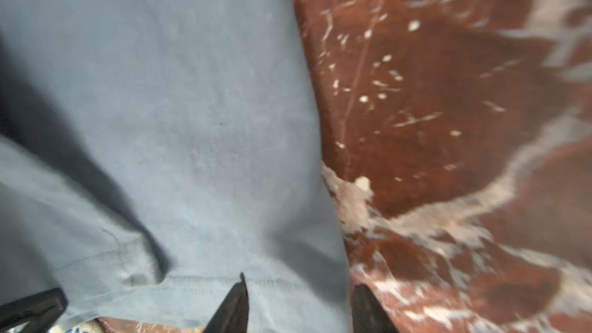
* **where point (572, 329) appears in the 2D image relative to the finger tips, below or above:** below
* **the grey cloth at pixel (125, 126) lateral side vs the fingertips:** left
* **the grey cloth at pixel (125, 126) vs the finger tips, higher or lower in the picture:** higher
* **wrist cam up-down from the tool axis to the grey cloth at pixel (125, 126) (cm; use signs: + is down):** -4.8
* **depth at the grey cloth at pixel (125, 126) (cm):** 10.1
